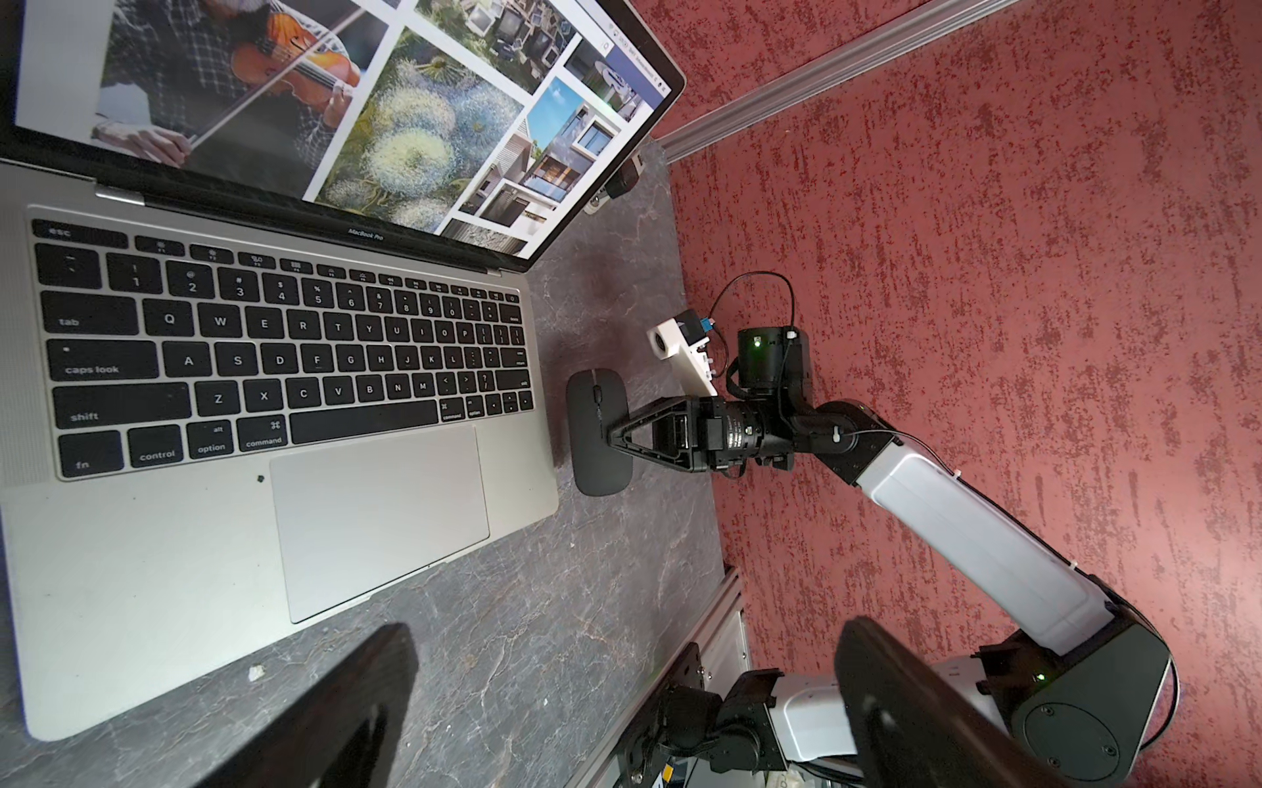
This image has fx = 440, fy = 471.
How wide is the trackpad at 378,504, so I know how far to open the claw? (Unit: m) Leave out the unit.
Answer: 0.085
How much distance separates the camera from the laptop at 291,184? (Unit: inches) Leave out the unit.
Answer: 9.5
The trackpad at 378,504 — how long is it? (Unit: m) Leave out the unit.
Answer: 0.131
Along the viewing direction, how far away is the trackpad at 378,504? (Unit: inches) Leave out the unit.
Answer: 11.1
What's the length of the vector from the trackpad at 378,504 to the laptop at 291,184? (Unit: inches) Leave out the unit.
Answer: 7.1
